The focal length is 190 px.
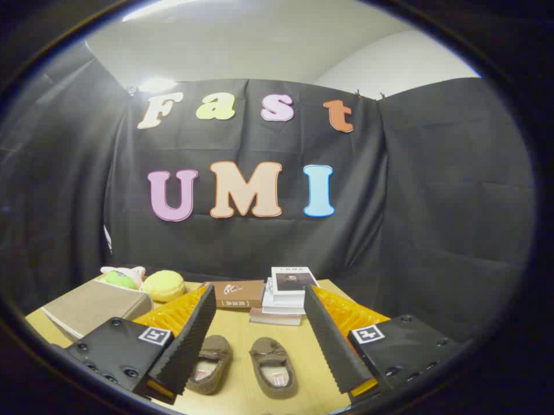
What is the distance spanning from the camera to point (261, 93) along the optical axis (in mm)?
994

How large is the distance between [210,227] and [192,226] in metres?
0.11

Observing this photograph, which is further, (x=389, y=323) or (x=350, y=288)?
(x=350, y=288)

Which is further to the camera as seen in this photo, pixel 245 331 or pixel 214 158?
pixel 214 158

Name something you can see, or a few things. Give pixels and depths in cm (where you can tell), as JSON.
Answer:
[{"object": "closed storage box", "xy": [90, 305]}, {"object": "worktop", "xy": [237, 334], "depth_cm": 43.6}]

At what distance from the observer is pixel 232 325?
1.577ft

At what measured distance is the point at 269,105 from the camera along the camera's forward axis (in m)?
0.99

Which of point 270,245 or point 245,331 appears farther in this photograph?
point 270,245

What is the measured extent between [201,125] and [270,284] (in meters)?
1.04

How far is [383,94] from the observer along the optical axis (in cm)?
89.6

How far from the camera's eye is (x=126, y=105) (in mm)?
834

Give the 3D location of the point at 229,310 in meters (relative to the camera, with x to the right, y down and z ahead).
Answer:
(-0.168, 0.432, 0.577)

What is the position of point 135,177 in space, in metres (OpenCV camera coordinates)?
(-0.857, -0.225, 0.908)

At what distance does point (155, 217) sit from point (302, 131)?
1017mm

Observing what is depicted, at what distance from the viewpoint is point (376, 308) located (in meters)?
0.92

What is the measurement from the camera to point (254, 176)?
0.99m

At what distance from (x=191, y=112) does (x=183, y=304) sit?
4.062 ft

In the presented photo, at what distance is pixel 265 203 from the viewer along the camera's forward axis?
1.00 meters
